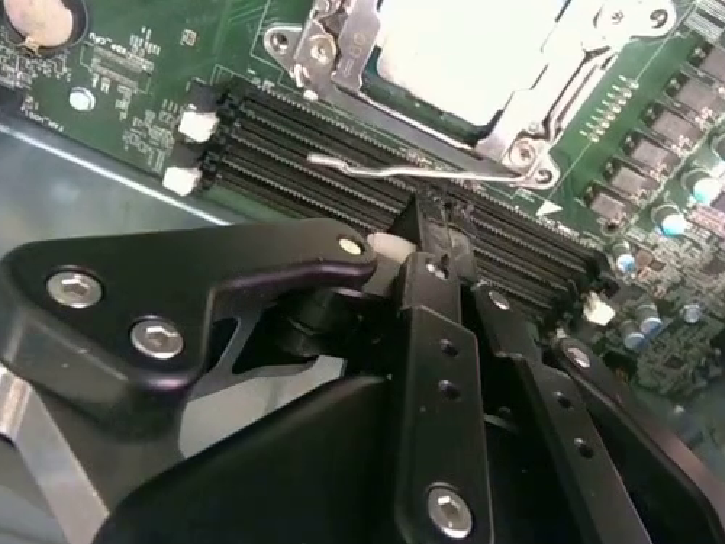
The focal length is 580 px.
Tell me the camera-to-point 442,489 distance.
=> 2.6 inches
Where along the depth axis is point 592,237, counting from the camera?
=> 7.8 inches
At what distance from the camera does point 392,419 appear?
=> 3.0 inches
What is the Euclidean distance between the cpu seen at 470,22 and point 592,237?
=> 3.5 inches
